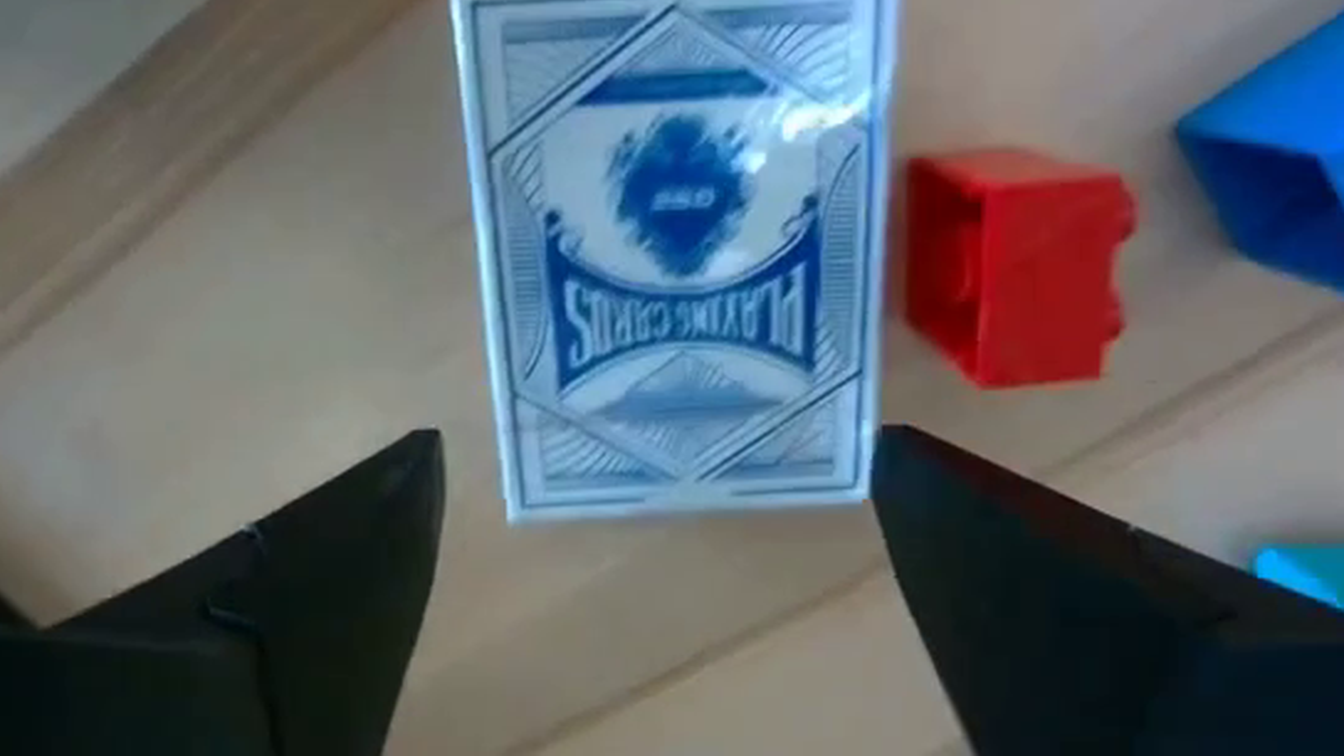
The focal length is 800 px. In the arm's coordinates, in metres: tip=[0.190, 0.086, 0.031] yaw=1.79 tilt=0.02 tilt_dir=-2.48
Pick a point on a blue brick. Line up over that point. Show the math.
Blue brick: at (1285, 159)
Going straight down, the gripper lands at: (654, 379)
Offset right in the picture ≈ 0.099 m
Offset up in the picture ≈ 0.036 m
Picture right, in the arm's axes = (cos(yaw), sin(yaw)) = (cos(1.79), sin(1.79)) = (-0.217, 0.976)
Picture up, in the arm's axes = (-sin(yaw), cos(yaw)) = (-0.976, -0.217)
Move = offset right · picture right + offset up · picture up = 0.099 · (-0.217, 0.976) + 0.036 · (-0.976, -0.217) = (-0.057, 0.089) m
New position = tip + move = (0.190, 0.086) + (-0.057, 0.089) = (0.133, 0.175) m
Distance to move = √((-0.057)² + 0.089²) = 0.106 m
Lined up already (within 0.02 m)? 0.106 ≥ 0.02, so no
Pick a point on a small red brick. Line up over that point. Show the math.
Small red brick: at (1016, 270)
Going straight down, the gripper lands at: (654, 379)
Offset right in the picture ≈ 0.052 m
Offset up in the picture ≈ 0.022 m
Picture right, in the arm's axes = (cos(yaw), sin(yaw)) = (cos(1.79), sin(1.79)) = (-0.217, 0.976)
Picture up, in the arm's axes = (-sin(yaw), cos(yaw)) = (-0.976, -0.217)
Move = offset right · picture right + offset up · picture up = 0.052 · (-0.217, 0.976) + 0.022 · (-0.976, -0.217) = (-0.033, 0.046) m
New position = tip + move = (0.190, 0.086) + (-0.033, 0.046) = (0.157, 0.132) m
Distance to move = √((-0.033)² + 0.046²) = 0.057 m
Lined up already (within 0.02 m)? 0.057 ≥ 0.02, so no
